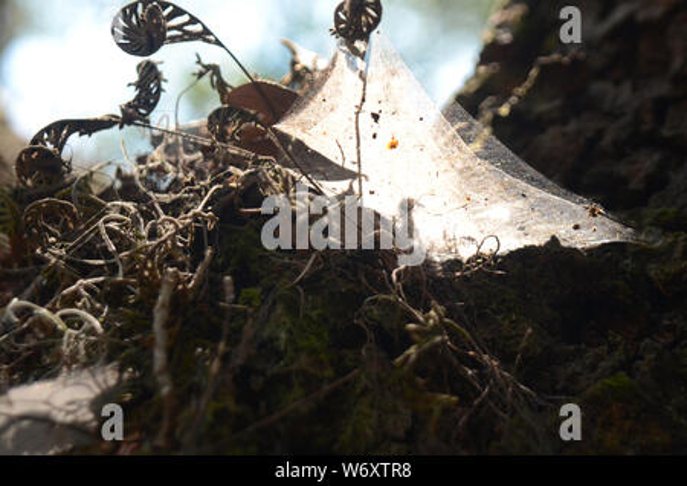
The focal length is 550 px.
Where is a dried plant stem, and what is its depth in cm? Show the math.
Position in the image: (162, 355)
Edge pixels: (164, 447), (165, 271)
Apparent span = √((165 - 164)² + (447 - 271)²) = 176 px
True span ≈ 5.5 cm
Depth = focal length · true span / apparent span = 550 · 5.5 / 176 = 17.2 cm
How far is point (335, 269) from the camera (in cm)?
22.4
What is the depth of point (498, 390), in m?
0.199
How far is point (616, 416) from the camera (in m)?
0.190
